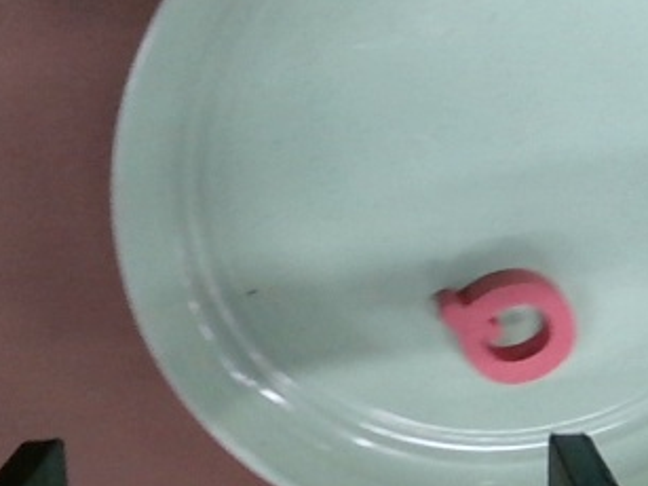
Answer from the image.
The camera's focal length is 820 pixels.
what's the real distance point 594,290 to the pinkish-red letter at 511,324 -> 0.025 metres
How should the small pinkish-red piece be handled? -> Grip it gently by its outer edges and lift it straight up, so it doesn't slide or get squashed.
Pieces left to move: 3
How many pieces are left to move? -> There are 3 pieces left to move.
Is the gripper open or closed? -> The gripper looks open, as its two dark fingertips are well apart.
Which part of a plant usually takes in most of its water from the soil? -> The roots usually take in most of a plant's water.
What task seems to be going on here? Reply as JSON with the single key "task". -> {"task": "picking up a pinkish-red ring-shaped piece from a plate, or placing it there"}
